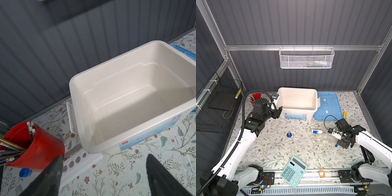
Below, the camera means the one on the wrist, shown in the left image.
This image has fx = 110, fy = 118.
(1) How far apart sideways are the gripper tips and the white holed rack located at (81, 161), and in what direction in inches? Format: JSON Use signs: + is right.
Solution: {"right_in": -2.5}
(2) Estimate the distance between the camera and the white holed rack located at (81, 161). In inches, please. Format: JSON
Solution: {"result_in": 12.7}
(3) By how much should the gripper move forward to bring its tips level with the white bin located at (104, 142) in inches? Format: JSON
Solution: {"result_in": 3.7}
